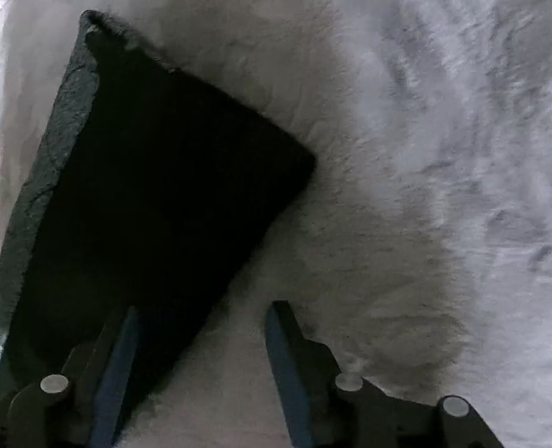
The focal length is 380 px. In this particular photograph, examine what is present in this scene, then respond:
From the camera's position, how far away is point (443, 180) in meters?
0.098

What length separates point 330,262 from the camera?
11.4 cm

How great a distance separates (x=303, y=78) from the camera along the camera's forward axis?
11.9 cm

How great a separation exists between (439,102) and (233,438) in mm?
139

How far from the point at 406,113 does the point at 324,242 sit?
0.046 metres

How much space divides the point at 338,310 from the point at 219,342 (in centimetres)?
5.1

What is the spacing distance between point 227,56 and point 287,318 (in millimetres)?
99

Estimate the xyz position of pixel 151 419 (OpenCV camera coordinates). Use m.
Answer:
(-0.057, 0.097, 0.158)

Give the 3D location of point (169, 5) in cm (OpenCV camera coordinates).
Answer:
(-4.7, -10.6, 15.3)

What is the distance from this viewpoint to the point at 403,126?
10.4 centimetres

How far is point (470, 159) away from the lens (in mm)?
92

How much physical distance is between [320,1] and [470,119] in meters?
0.066

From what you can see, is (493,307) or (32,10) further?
(32,10)

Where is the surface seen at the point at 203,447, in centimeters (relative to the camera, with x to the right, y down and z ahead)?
(-2.7, 9.7, 14.1)

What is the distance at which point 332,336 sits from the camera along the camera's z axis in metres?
0.112

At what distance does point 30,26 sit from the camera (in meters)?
0.252

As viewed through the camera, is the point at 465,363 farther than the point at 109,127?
No

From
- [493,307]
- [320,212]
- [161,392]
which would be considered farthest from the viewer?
[161,392]

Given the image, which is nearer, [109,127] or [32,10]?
[109,127]

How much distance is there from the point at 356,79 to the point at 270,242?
0.197 feet

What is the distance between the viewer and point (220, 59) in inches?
5.39

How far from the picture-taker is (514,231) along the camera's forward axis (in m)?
0.085

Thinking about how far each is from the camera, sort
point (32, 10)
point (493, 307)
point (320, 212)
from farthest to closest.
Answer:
1. point (32, 10)
2. point (320, 212)
3. point (493, 307)
